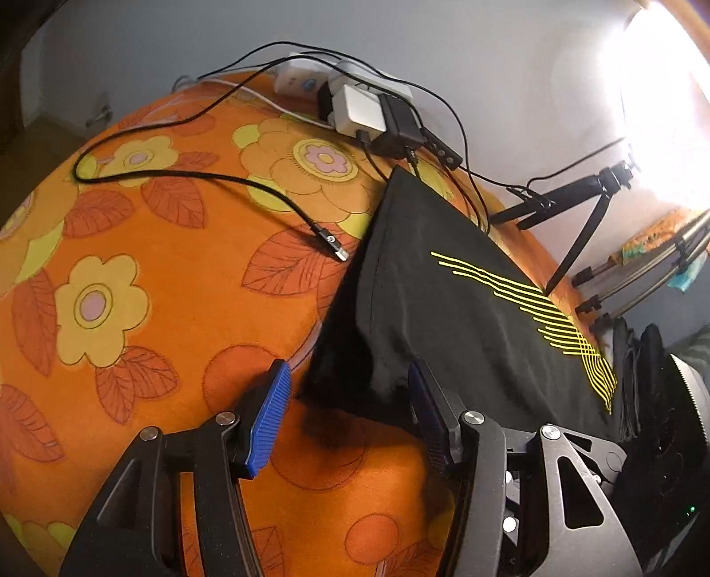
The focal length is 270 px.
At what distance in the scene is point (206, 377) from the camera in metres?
0.11

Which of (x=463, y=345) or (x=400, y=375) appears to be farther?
(x=463, y=345)

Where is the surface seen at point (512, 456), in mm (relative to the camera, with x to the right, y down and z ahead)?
(51, 50, 63)

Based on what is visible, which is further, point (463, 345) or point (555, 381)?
point (555, 381)

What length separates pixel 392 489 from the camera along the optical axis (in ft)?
0.39

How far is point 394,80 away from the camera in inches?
8.97

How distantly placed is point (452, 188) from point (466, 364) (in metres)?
0.22

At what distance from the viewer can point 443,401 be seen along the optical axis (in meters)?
0.09

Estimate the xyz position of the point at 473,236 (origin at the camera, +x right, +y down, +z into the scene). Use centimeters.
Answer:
(11.7, -5.7, 23.8)

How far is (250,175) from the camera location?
17.8 centimetres

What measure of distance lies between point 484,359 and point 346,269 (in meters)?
0.12

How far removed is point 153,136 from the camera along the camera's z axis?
0.517 feet

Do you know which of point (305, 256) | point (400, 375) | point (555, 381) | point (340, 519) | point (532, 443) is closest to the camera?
point (532, 443)

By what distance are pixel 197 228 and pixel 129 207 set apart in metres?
0.06

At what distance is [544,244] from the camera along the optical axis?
0.38 metres

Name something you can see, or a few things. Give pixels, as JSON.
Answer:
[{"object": "glaring lamp", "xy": [666, 111]}]

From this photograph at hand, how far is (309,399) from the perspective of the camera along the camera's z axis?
12.6 centimetres

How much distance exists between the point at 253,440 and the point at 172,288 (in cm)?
9.6
